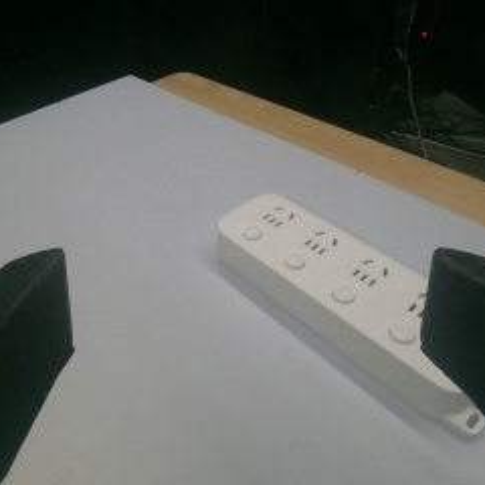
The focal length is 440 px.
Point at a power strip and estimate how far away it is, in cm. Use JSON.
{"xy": [346, 289], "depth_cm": 28.1}
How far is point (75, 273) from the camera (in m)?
0.352
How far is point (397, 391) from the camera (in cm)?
25.7
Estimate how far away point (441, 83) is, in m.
1.762
